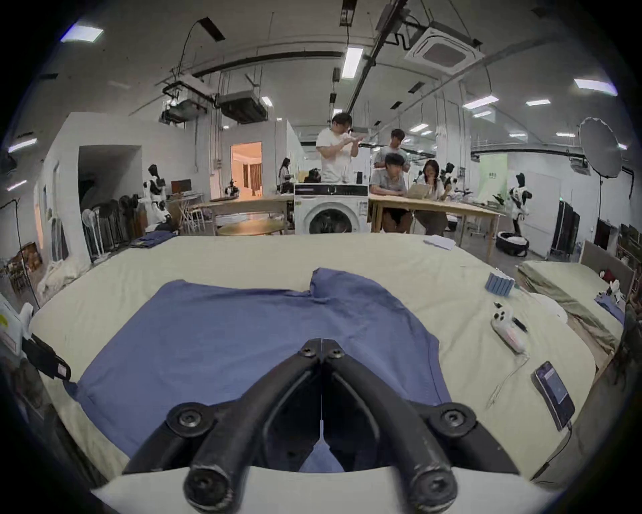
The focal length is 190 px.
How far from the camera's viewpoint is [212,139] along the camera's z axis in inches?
182.07

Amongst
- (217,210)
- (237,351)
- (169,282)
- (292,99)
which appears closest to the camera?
(237,351)

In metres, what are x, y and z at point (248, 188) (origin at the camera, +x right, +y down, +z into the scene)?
(-2.494, -2.350, 5.949)

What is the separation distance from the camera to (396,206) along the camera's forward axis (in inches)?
58.90

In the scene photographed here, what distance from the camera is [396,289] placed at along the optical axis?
48.0 cm

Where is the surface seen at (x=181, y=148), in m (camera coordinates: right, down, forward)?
(-4.197, -3.267, 4.078)

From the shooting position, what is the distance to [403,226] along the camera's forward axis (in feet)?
6.97

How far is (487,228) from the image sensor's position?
11.151 ft

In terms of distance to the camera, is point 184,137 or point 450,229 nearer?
point 450,229

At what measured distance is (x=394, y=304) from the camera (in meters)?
0.40

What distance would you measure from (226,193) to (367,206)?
9.482 ft

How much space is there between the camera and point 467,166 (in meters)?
4.70

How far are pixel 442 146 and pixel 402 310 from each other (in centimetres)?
705.6

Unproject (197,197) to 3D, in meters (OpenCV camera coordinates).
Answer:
(-3.598, -1.748, 4.628)

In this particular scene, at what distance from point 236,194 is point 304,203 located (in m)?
2.64

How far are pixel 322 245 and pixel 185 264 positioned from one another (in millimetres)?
576

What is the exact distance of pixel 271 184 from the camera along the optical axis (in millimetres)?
5843

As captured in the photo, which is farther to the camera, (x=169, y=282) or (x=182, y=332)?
(x=169, y=282)

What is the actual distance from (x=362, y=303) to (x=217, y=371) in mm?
318

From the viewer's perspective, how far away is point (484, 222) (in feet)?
10.95

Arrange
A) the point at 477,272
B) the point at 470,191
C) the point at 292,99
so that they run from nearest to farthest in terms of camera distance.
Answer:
the point at 477,272 < the point at 470,191 < the point at 292,99

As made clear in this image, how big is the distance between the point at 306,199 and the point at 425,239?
902 mm

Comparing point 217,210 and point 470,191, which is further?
point 470,191
